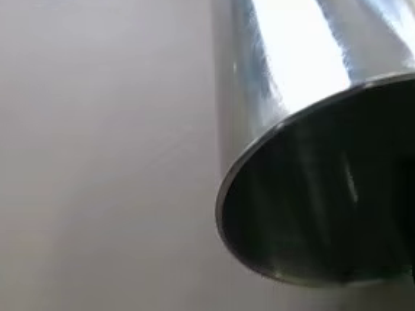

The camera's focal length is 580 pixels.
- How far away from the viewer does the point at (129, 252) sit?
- Somewhere near 14.4 cm.
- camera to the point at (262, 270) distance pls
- The depth is 10.4 cm.
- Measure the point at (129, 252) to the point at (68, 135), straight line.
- About 5.0 cm.
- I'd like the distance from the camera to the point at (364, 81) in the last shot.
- The camera is 8.2 cm from the point at (364, 81) in the last shot.
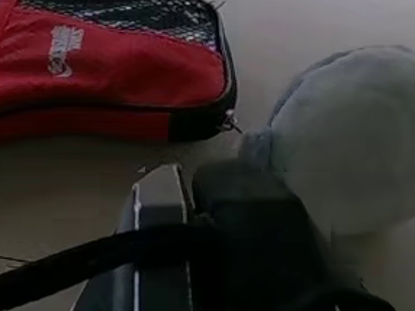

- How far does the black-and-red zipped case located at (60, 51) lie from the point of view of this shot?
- It's 26.0 cm away.
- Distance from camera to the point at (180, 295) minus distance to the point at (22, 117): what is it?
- Roughly -17.8 cm.
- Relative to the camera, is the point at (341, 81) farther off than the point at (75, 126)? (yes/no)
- No.
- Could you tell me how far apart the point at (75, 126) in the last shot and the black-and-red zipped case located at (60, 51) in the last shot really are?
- They're about 3.9 cm apart.
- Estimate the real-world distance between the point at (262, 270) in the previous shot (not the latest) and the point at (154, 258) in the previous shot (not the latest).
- Estimated: 4.4 cm.
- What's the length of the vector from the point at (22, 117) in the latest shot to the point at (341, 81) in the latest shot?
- The distance is about 13.1 cm.
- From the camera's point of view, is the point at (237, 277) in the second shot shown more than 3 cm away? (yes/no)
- Yes.
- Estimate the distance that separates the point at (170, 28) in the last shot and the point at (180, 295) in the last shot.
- About 25.2 cm.
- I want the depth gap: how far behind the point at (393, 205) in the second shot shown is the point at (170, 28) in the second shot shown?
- Looks like 7.1 cm.
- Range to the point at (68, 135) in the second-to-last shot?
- 17.6 cm.
